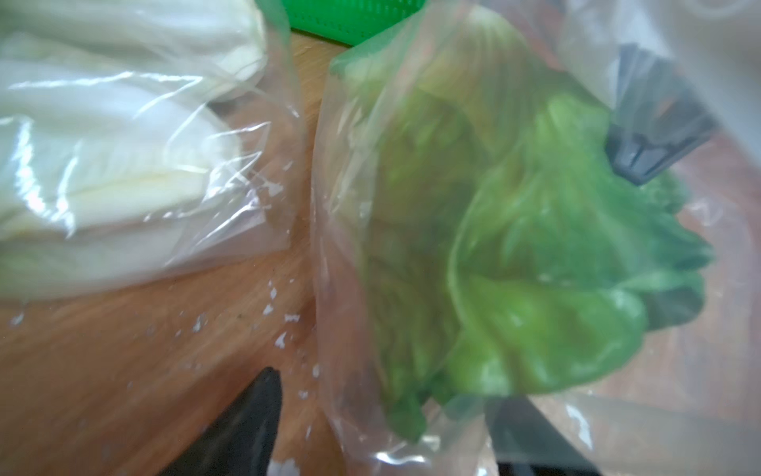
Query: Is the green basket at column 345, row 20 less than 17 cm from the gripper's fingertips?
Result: No
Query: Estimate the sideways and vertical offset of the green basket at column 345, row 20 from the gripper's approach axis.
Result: 3.6 cm to the left and 13.7 cm up
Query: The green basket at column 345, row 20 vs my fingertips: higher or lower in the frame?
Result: Higher
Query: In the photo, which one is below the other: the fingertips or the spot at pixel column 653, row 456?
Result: The spot at pixel column 653, row 456
